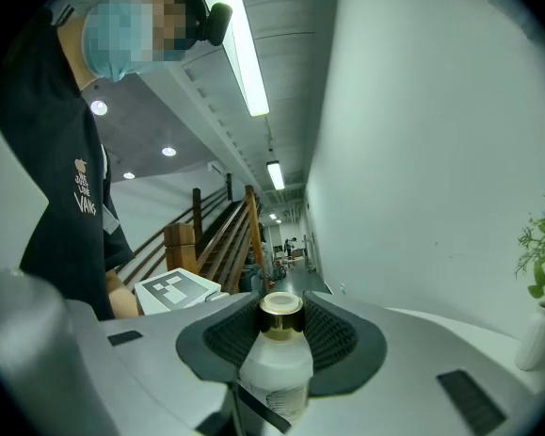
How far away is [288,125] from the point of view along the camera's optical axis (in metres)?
2.00

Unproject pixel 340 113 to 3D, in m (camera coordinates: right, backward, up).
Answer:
(0.497, -0.851, 0.785)

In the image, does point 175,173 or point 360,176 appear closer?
point 360,176

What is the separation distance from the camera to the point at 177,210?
309.7 centimetres

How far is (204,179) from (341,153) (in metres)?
4.49

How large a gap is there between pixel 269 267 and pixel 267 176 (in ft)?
8.62

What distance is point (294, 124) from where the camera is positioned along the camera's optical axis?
199.4cm

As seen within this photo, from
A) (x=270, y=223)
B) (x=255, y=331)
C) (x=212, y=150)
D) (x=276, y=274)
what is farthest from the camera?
(x=270, y=223)

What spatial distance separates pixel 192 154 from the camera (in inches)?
115.98

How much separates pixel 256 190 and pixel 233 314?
416.5cm

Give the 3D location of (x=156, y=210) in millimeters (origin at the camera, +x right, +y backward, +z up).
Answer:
(-2397, -2497, 157)

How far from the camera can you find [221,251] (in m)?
1.67

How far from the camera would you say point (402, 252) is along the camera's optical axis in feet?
1.61

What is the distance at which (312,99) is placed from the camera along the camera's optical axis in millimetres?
1391

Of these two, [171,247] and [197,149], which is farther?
[197,149]

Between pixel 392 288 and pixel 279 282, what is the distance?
377.6 centimetres

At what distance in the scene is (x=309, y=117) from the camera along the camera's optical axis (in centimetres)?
175.0
